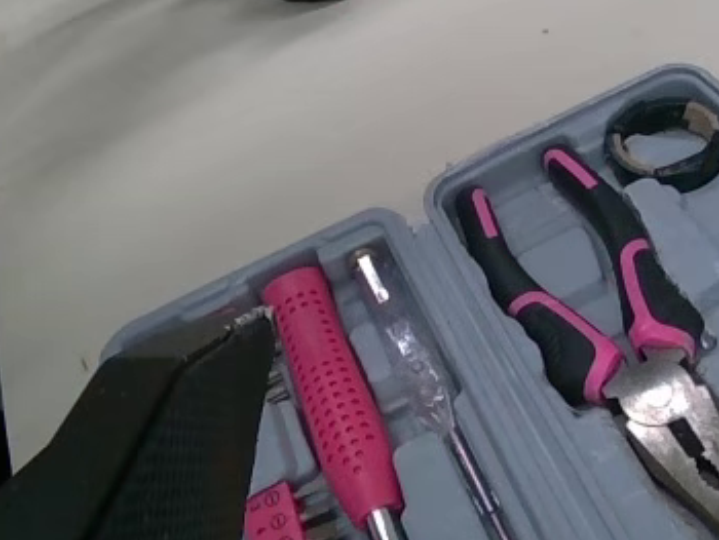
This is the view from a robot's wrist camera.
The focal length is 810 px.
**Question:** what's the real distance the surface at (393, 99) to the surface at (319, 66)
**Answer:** 0.055 m.

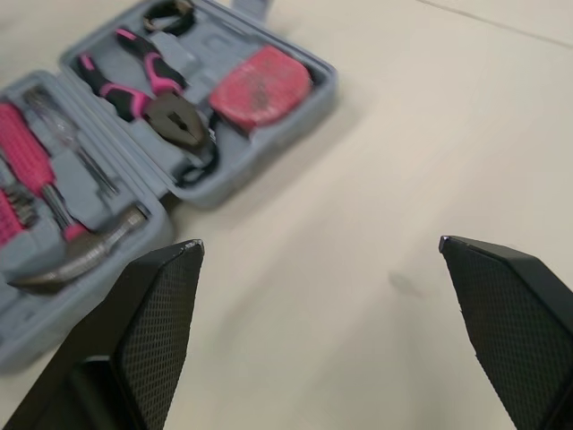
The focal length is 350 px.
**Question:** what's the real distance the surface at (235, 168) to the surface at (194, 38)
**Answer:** 0.139 m.

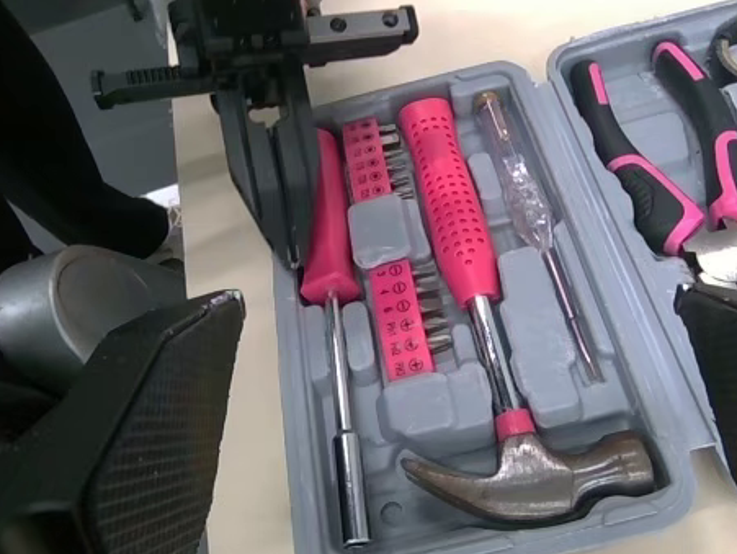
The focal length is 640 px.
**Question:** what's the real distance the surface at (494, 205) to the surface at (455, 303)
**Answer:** 0.044 m.

